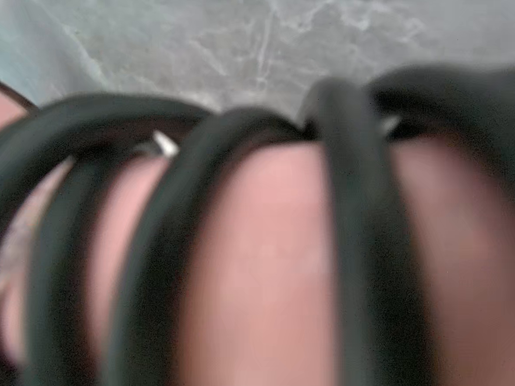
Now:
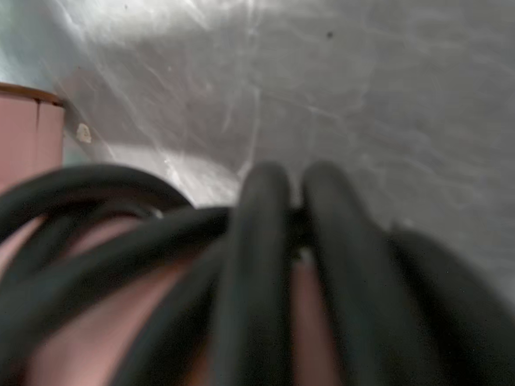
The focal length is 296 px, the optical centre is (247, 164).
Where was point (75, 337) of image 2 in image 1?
moved
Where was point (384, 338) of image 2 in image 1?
on the gripper
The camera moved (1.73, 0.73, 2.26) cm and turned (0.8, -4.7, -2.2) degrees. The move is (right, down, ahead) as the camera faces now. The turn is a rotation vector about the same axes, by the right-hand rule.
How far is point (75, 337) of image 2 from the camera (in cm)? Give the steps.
Match in image 1: it moved, so can't triangulate
Depth by eye ≈ 5.1 cm
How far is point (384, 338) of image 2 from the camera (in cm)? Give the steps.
Match in image 1: it moves with the camera, so can't triangulate
Depth by eye ≈ 4.5 cm
